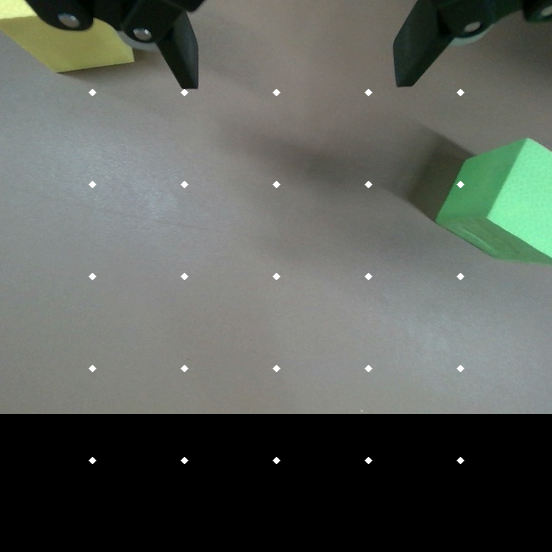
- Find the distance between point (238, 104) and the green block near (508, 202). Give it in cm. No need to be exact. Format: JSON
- {"answer_cm": 20}
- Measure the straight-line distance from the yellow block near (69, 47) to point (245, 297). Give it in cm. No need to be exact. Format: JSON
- {"answer_cm": 21}
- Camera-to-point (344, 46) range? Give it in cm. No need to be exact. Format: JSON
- {"answer_cm": 27}
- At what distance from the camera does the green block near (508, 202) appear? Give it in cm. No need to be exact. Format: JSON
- {"answer_cm": 21}
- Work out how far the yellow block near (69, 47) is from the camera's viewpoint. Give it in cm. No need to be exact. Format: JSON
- {"answer_cm": 23}
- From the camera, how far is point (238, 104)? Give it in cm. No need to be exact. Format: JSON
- {"answer_cm": 26}
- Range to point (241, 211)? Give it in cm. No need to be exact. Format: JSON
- {"answer_cm": 25}
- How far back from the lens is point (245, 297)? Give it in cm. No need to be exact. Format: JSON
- {"answer_cm": 25}
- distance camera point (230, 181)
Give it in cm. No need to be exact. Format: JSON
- {"answer_cm": 25}
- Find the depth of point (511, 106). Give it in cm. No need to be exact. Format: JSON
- {"answer_cm": 27}
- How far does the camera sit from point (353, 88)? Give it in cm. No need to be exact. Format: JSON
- {"answer_cm": 27}
